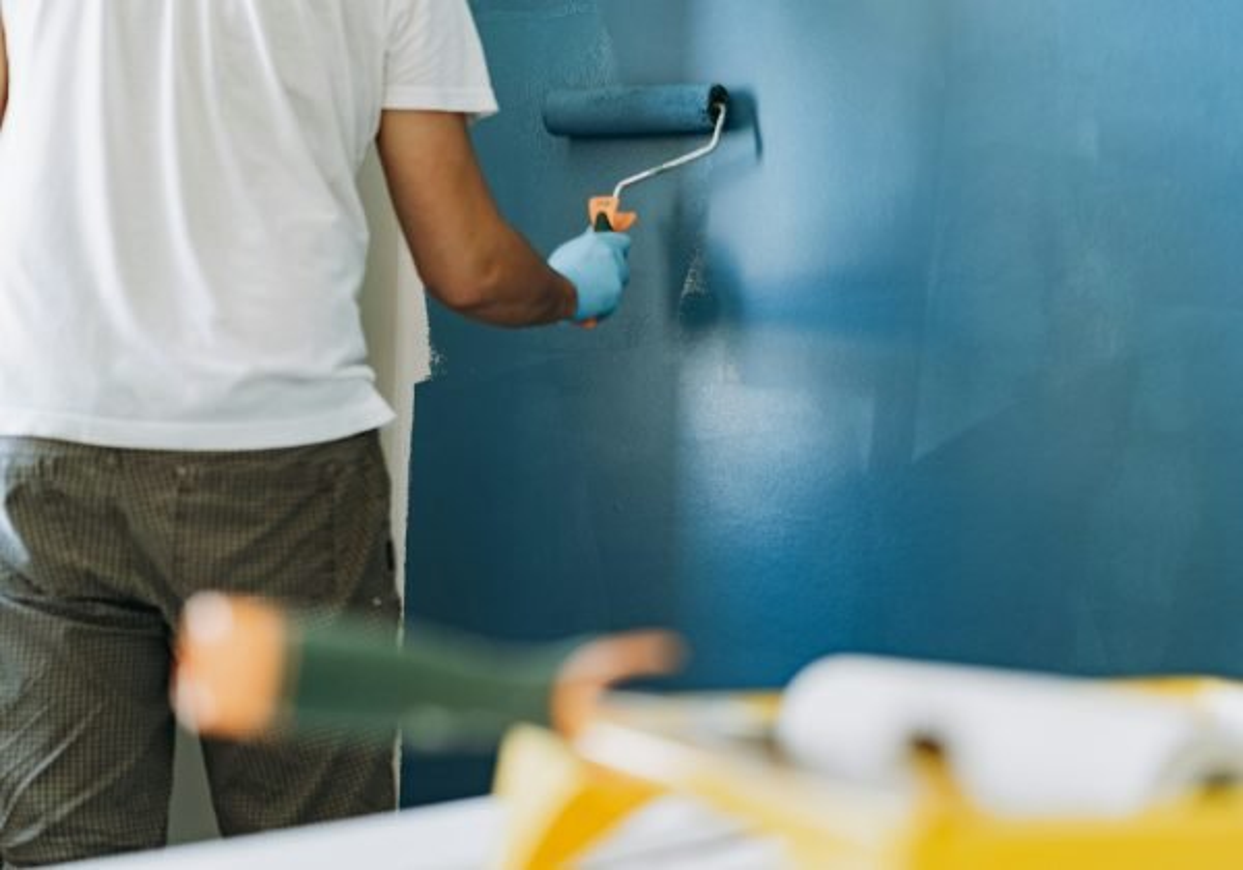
### How far from the camera would you say the metal roller rod at pixel column 678, row 160 is?
It's roughly 9.5 ft from the lens.

### Please work out how wide the paint roller at pixel column 637, row 123 is.
roughly 0.6 ft

### How far away does the paint roller at pixel column 637, row 123 sit from the point where this was shot?
About 9.5 ft.

